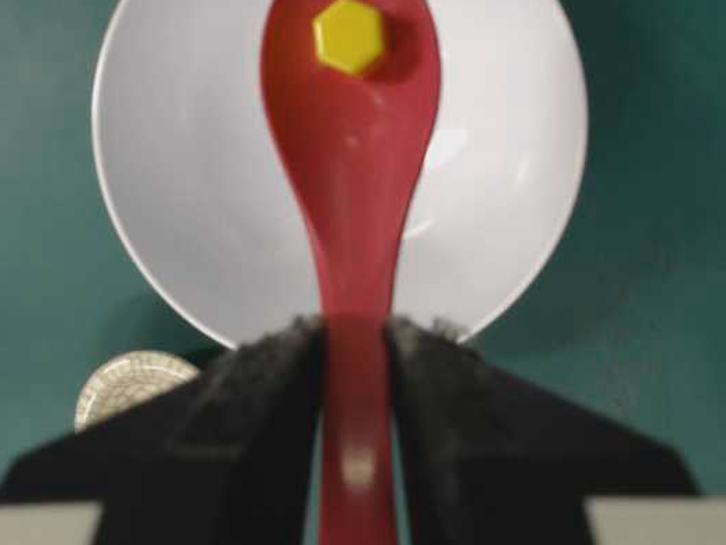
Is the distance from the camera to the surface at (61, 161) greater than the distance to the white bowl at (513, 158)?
Yes.
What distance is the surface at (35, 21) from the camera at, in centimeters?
Roughly 33.6 cm.
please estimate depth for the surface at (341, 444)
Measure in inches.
Maybe 6.1 in.
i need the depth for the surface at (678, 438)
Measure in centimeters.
I'd say 33.7 cm.
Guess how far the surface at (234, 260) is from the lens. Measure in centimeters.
About 31.5 cm from the camera.
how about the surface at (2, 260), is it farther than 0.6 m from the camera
No.
